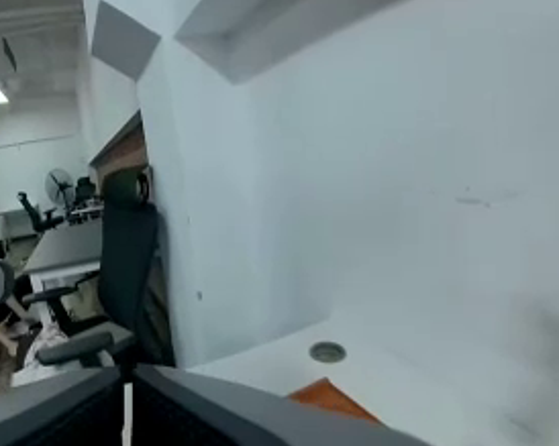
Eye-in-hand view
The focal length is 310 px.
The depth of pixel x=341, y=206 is 0.652 meters.
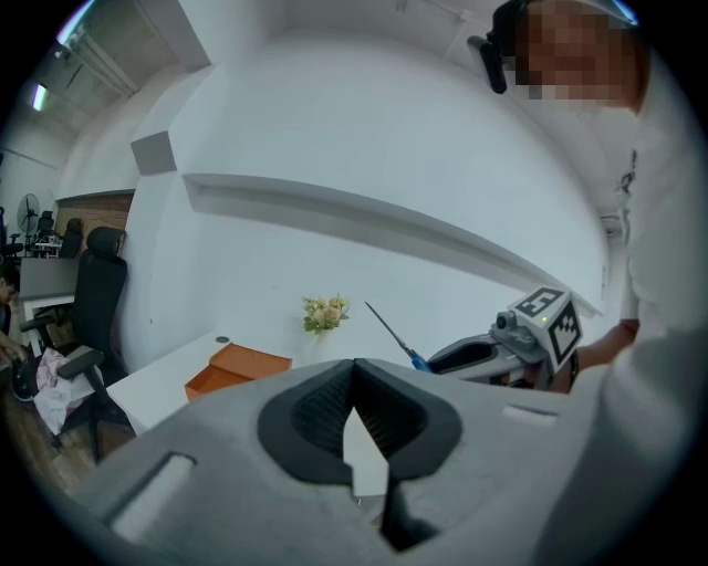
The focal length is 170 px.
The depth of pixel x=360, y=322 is 0.796 meters.
